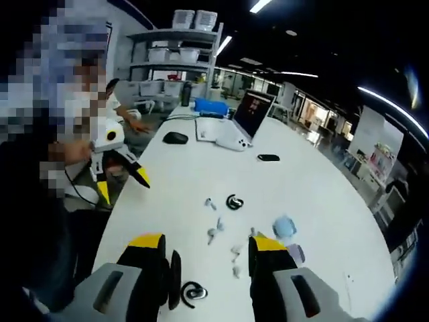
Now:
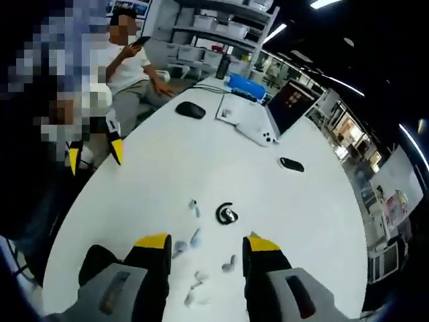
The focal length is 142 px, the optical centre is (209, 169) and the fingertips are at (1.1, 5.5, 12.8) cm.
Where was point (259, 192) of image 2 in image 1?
[252, 183]
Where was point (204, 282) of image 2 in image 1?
[240, 252]
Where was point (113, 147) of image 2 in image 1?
[139, 174]
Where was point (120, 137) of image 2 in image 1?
[140, 166]
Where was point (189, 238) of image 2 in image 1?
[215, 225]
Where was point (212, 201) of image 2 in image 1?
[221, 196]
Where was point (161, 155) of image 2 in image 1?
[168, 176]
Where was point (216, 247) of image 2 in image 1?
[237, 226]
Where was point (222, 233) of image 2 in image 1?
[236, 216]
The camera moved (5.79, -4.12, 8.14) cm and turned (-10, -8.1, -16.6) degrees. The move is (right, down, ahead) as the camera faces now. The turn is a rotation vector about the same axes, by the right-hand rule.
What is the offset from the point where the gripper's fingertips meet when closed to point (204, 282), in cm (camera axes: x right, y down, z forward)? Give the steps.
In image 1: (240, 252)
Lens distortion: too large to triangulate
Depth ≈ 16.8 cm
Right of the camera ≈ -0.8 cm
Down from the camera ≈ 17.3 cm
Offset = (right, down, depth) − fingertips = (-0.8, 17.3, 16.8) − (1.1, 5.5, 12.8) = (-1.9, 11.8, 4.0) cm
Between the fingers? no
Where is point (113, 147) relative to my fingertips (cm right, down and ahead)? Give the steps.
In image 1: (139, 174)
Lens distortion: too large to triangulate
Depth ≈ 21.1 cm
Right of the camera ≈ -17.4 cm
Down from the camera ≈ -4.1 cm
Offset = (right, down, depth) − fingertips = (-17.4, -4.1, 21.1) − (1.1, 5.5, 12.8) = (-18.5, -9.6, 8.3) cm
Between the fingers? no
